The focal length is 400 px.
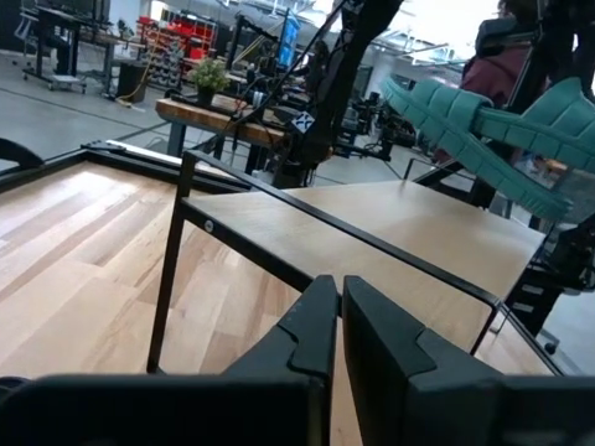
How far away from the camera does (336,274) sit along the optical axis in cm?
23.0

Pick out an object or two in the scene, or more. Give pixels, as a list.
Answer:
- slide [517,118]

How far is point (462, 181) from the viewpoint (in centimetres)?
75.1

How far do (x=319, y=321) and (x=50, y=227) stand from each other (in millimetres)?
523

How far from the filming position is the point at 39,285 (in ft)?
1.29

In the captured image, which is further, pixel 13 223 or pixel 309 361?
pixel 13 223

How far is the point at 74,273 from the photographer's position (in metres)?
0.42

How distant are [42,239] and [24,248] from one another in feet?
0.09

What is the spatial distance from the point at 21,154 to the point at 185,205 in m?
0.46

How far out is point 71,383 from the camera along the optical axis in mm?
35

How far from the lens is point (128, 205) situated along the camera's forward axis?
62.1 centimetres

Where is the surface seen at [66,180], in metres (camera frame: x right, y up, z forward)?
(-0.368, 0.068, 0.644)

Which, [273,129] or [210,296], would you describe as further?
[273,129]

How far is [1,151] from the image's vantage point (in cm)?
58.3

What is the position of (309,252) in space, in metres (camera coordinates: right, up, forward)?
(0.008, -0.018, 0.250)

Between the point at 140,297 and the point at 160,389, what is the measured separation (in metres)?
0.42

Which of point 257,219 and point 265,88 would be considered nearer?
point 257,219

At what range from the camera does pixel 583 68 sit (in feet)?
1.37
